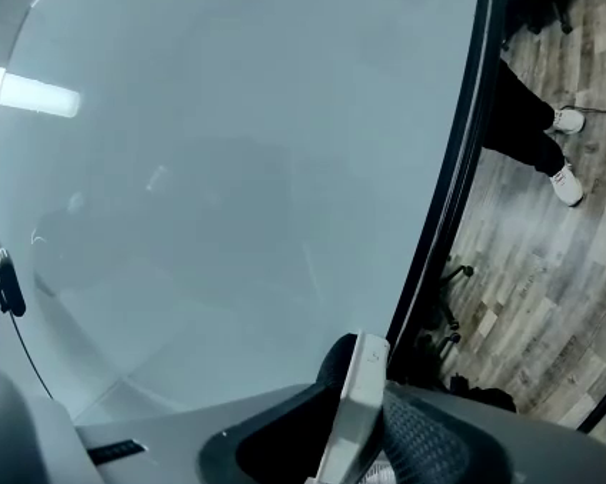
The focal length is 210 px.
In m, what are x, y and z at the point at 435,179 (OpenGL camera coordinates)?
(0.063, 0.034, -0.095)

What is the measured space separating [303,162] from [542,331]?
896 millimetres

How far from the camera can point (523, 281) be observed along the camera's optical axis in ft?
1.703

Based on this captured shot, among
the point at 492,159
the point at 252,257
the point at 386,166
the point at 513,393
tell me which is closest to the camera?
the point at 386,166

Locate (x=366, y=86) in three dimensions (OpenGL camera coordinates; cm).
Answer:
(2.8, 8.1, -9.9)

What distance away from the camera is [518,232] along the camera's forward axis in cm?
58.7

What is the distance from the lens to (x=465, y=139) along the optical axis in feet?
0.278

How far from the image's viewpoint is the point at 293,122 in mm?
110

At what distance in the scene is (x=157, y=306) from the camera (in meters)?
0.150

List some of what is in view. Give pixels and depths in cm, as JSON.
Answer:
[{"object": "eraser", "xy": [355, 416], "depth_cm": 7.9}, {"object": "whiteboard", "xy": [229, 164], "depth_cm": 12.1}]

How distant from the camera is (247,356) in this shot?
0.138m

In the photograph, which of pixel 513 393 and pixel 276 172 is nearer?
pixel 276 172

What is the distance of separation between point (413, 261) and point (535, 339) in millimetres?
845

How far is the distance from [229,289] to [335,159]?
9.6cm

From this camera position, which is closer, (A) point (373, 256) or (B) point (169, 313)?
(A) point (373, 256)

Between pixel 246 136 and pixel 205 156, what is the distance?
27 mm

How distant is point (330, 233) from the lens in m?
0.113

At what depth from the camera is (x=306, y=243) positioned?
11.7 centimetres
